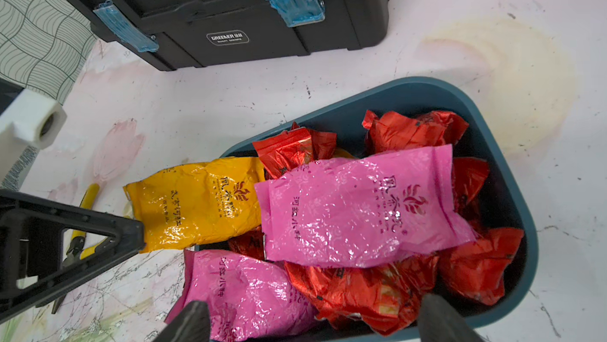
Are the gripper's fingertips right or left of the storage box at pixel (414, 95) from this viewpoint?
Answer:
left
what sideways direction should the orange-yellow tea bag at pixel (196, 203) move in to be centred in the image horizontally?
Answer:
right
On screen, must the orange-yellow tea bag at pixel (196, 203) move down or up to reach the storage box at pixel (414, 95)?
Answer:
up
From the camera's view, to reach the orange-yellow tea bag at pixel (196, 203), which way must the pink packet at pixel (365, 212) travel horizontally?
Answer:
left
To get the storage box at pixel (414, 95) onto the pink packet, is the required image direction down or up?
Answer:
down
